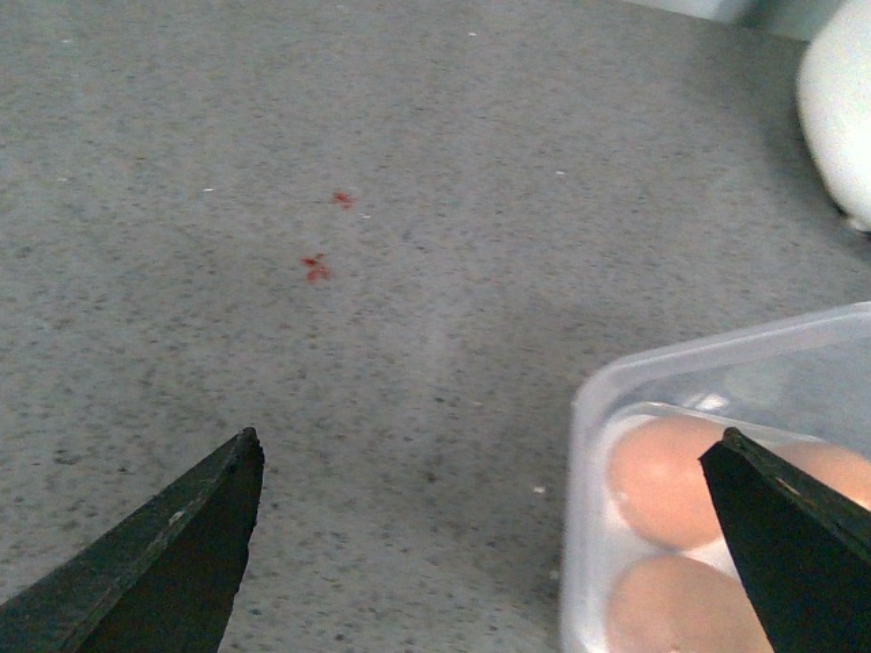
Nudging the egg at pixel column 672, row 604 so it sits nearer the image's vertical centre line means moving it which way, right or left?
Answer: left
If you counted objects on each side of the photo's vertical midline, which side's count, left or right, would include the box at pixel column 814, row 391?
Answer: right
